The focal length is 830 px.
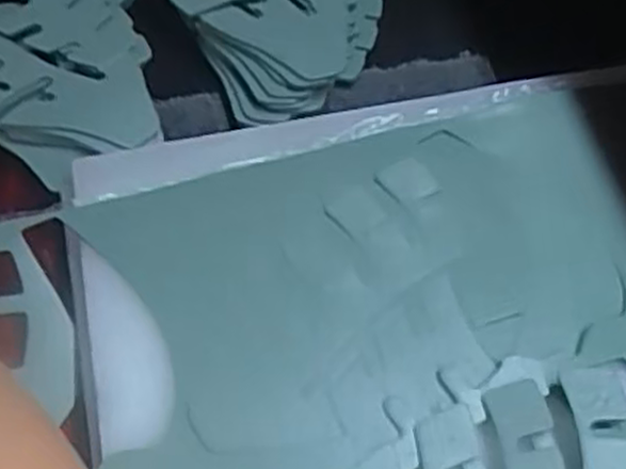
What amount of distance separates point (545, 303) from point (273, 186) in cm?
13.2

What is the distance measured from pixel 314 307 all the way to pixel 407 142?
0.097 metres

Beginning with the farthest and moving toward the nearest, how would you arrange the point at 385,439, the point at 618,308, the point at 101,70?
the point at 101,70 → the point at 618,308 → the point at 385,439

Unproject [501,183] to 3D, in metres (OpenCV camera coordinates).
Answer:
(0.088, -0.023, 0.392)

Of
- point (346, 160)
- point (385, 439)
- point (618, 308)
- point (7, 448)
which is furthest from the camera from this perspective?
point (346, 160)

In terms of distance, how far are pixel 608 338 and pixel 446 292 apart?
0.068 m

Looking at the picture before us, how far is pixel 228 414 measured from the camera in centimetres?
32.7

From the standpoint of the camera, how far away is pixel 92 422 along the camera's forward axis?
1.089 feet

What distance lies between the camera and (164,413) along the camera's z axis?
327mm

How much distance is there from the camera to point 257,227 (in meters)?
0.375

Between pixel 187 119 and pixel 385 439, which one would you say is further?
pixel 187 119

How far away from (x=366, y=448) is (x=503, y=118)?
0.180 metres

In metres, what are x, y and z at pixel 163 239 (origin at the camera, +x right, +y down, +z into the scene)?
(-0.067, 0.002, 0.372)

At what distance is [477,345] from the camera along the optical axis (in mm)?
340

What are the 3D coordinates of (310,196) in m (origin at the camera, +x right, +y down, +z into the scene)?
(-0.001, -0.017, 0.380)

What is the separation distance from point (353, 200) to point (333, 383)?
0.087 metres

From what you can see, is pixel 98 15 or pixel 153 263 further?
pixel 98 15

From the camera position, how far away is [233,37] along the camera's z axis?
0.451 meters

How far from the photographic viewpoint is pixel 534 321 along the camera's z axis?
350 mm

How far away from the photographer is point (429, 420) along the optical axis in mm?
323

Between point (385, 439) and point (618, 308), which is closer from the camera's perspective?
point (385, 439)

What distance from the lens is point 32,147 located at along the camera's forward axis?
42.9 centimetres
